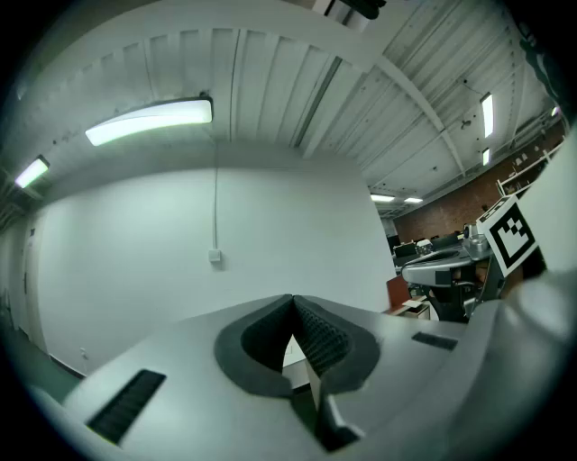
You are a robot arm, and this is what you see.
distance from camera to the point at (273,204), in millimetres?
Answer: 1241
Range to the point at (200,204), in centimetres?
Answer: 103.2
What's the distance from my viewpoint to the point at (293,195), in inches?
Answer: 52.8
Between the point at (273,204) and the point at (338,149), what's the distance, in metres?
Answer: 1.375
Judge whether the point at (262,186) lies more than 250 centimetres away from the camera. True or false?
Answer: false
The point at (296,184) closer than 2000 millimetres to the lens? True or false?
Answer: true
